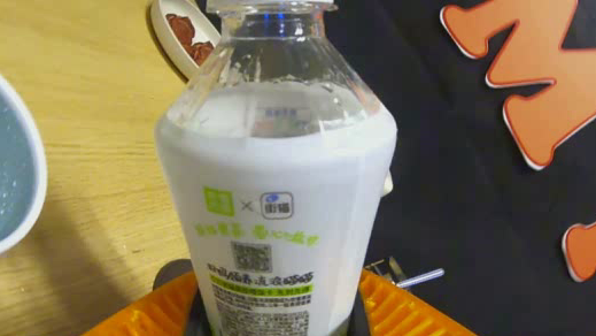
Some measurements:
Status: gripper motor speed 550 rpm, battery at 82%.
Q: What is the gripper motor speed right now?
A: The gripper motor speed is 550 rpm.
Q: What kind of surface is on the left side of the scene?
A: It's a light, yellowish-brown surface with a wood grain.
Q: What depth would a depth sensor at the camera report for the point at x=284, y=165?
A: 0.074 meters, roughly.
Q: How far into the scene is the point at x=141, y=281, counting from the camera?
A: Roughly 0.229 meters.
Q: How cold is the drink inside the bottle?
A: I can't tell its temperature from a photo.
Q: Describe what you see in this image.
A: A clear plastic bottle with white contents and Chinese writing on it is held up close between orange ridged gripper fingers, with a light wooden surface, parts of two dishes, and a black area with orange letter-like shapes behind it.
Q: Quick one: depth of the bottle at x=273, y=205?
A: Somewhere near 0.079 meters.
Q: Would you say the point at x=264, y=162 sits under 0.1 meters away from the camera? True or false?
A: true
